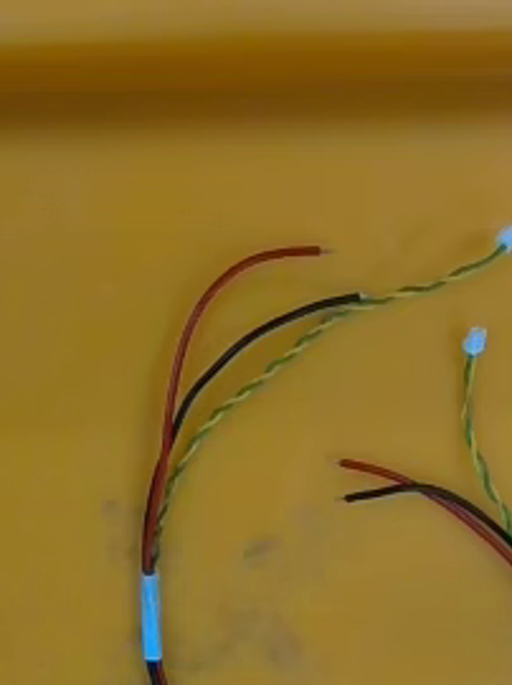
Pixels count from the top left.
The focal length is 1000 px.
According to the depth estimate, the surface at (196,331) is 234 millimetres from the camera.
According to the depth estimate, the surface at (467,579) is 252 millimetres from the camera.
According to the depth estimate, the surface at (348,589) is 250 millimetres from the camera.
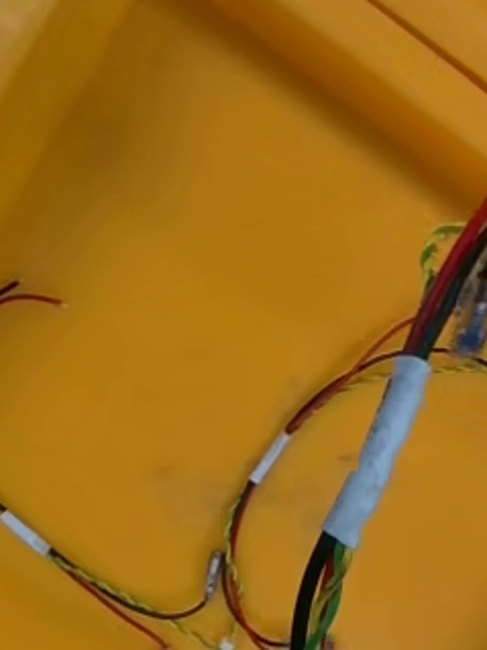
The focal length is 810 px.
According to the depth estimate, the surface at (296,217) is 300 millimetres from the camera.
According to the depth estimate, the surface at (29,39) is 228 millimetres from the camera.
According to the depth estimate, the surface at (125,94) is 293 millimetres from the camera.
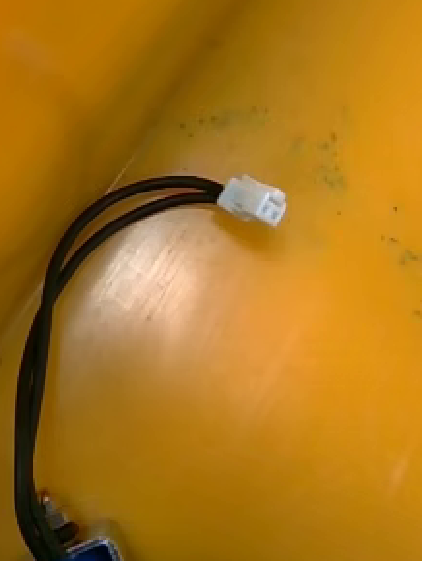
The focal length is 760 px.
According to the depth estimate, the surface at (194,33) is 110 millimetres from the camera.
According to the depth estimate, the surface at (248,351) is 114 millimetres from the camera.
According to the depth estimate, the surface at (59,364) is 110 millimetres from the camera.
